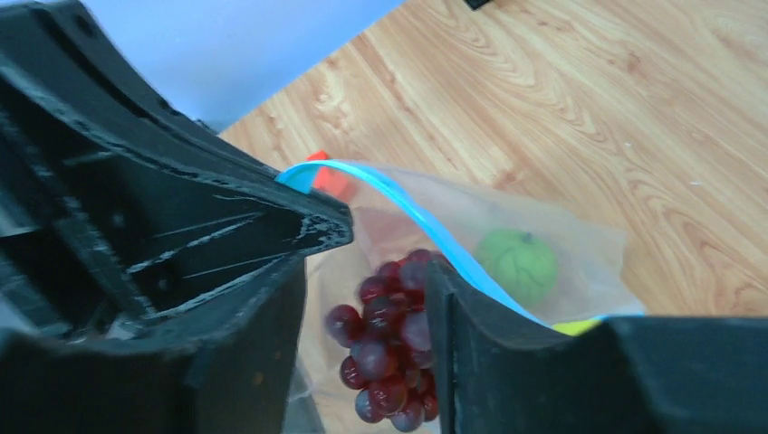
How far in front of the tool tip does the light green fruit sit along the gripper's pointing direction, ignoring sideways offset? Roughly is fine.
Around 123 mm to go.
The light green fruit — left of the gripper or not?
no
